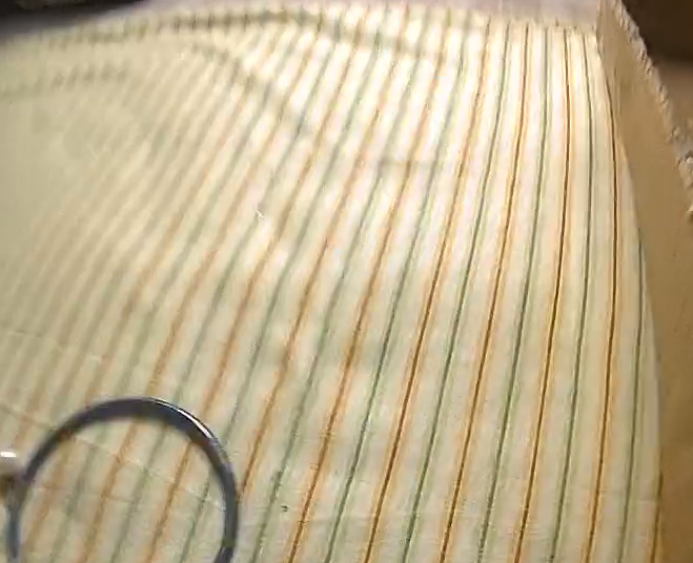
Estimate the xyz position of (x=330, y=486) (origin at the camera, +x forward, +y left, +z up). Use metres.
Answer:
(0.163, 0.004, -0.053)

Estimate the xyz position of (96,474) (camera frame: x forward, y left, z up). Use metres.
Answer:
(0.168, 0.071, -0.054)

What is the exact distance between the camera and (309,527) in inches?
6.15

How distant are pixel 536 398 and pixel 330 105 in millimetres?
144

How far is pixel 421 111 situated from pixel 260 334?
0.378ft

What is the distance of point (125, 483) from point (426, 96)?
0.605 ft

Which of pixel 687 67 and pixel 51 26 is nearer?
pixel 687 67

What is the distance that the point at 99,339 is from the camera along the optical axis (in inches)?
7.69

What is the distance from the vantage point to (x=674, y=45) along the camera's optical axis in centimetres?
26.2

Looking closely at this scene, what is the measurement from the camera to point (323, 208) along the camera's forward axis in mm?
222

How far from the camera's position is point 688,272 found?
0.14 m

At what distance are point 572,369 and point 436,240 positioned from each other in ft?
0.20

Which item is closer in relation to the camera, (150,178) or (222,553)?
(222,553)

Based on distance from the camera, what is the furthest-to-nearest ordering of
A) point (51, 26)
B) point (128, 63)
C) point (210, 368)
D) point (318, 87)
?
point (51, 26) > point (128, 63) > point (318, 87) > point (210, 368)

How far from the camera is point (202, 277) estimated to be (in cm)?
20.7

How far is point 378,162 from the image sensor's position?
235 millimetres

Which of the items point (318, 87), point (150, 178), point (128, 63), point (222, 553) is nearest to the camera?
point (222, 553)

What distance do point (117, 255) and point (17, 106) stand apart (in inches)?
5.30

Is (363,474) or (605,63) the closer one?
(363,474)

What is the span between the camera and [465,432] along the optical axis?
0.555ft

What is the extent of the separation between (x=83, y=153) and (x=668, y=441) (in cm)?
24.1

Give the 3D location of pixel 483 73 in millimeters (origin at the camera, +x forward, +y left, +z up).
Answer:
(264, -59, 91)

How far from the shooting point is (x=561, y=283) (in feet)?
0.64
